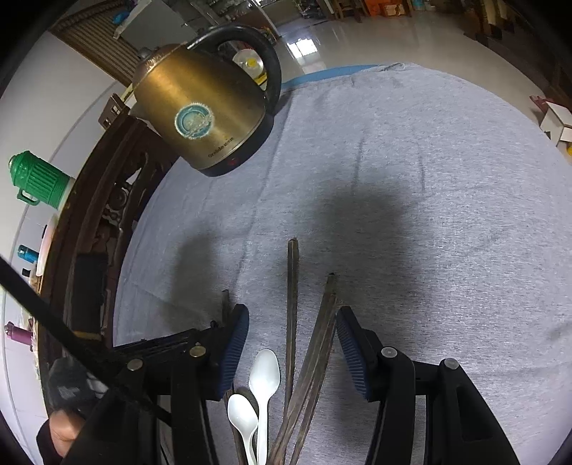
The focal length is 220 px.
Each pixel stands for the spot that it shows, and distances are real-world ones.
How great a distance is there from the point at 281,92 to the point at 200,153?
196mm

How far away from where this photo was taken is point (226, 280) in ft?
0.745

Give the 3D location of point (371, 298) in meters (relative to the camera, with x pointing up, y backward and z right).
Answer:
(-0.035, -0.156, 0.062)

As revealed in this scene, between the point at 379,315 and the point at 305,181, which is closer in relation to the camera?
the point at 379,315

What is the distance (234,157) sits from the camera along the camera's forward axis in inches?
10.78

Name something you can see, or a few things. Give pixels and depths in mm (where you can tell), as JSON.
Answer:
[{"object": "brass-coloured kettle", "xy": [200, 118], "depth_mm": 212}, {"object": "cloth", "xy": [429, 179], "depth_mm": 159}, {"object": "green-lidded flask", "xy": [39, 182]}, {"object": "carved dark wooden rail", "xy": [100, 200]}]

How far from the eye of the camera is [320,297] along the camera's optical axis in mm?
174

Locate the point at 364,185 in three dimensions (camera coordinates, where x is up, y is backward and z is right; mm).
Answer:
(61, -188, 70)

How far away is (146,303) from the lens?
0.297 m

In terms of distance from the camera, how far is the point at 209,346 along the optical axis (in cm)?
8.2

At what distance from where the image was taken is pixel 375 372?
0.225 feet

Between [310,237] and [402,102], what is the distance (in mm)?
206

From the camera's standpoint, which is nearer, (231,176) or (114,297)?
(231,176)

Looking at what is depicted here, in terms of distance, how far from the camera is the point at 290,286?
190mm

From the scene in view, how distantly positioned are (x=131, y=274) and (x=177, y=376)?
1.327 ft

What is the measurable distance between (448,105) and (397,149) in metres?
0.112

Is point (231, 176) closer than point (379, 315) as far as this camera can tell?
No

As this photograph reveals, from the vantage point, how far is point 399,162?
0.584ft
